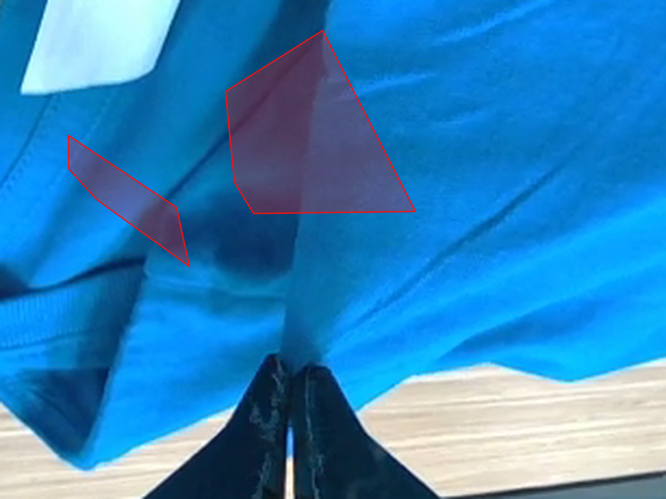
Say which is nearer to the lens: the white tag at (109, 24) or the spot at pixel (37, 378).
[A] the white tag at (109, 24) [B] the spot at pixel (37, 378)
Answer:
A
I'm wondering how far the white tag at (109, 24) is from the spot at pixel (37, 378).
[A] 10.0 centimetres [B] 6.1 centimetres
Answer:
A
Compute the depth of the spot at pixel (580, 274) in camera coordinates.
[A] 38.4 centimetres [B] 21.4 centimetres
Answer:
B
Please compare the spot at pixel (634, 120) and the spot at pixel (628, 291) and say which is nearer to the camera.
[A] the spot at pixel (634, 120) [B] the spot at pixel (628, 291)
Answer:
A
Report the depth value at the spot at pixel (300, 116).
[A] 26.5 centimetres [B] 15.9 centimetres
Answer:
B
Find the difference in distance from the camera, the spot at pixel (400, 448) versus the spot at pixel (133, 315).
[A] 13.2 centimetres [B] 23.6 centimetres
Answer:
A
